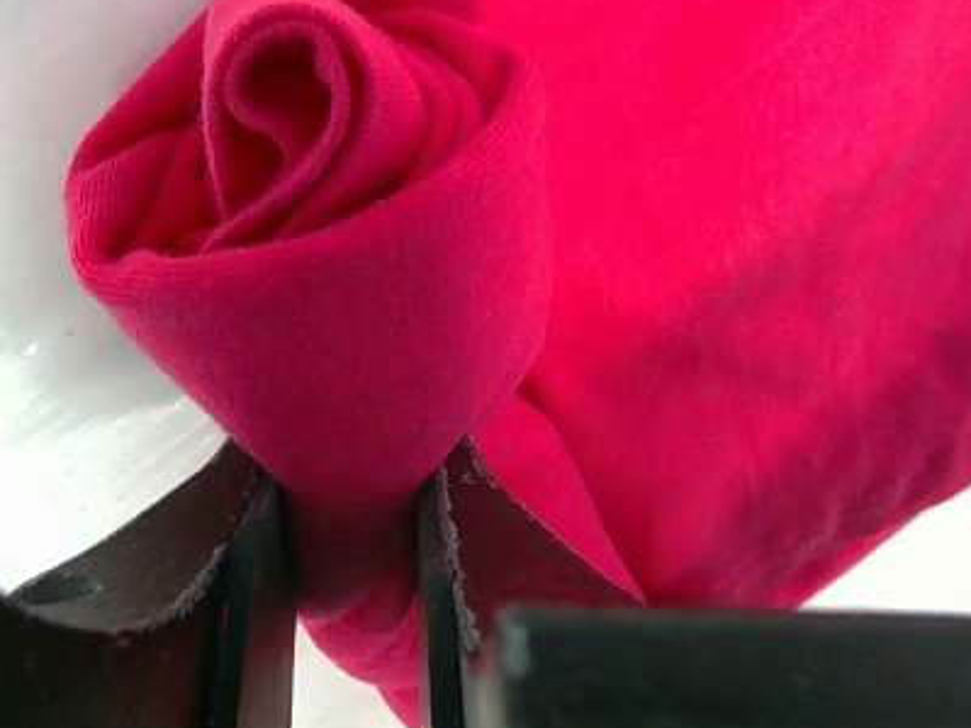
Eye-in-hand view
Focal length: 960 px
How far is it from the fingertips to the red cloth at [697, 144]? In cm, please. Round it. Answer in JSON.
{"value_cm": 7}

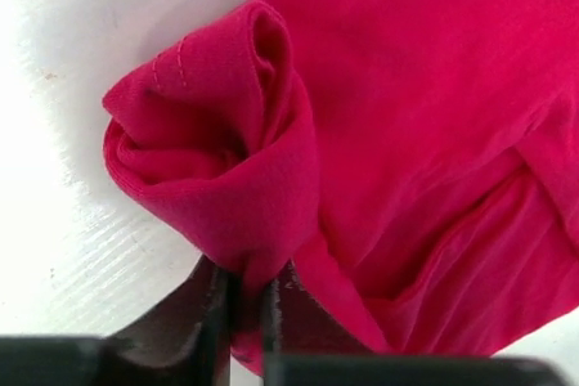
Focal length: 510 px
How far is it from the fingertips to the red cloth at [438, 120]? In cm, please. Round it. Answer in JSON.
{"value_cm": 7}

